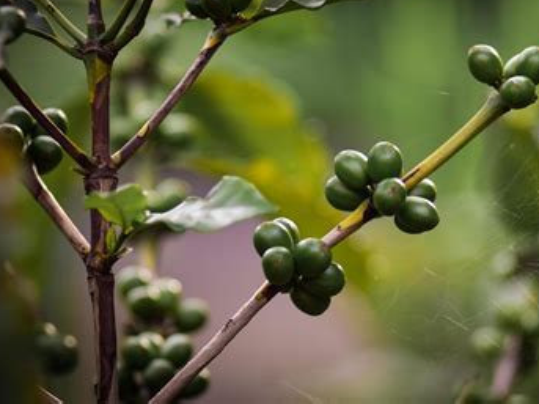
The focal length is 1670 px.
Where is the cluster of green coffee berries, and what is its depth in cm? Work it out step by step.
Pixel: (382, 187)
Opposite edges: (333, 164), (439, 216)
Span in the image = sqrt((439 - 333)**2 + (216 - 164)**2) = 118 px
Physical span ~ 4.2 cm
Depth = focal length * physical span / span in the image = 1670 * 4.2 / 118 = 59.4 cm
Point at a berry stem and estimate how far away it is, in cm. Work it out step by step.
Pixel: (172, 98)
Opposite edges: (117, 167), (223, 33)
Span in the image = sqrt((223 - 117)**2 + (167 - 33)**2) = 171 px
Physical span ~ 6.1 cm
Depth = focal length * physical span / span in the image = 1670 * 6.1 / 171 = 59.6 cm
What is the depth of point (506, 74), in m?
0.611
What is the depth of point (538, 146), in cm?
72.1
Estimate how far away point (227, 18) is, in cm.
59.9
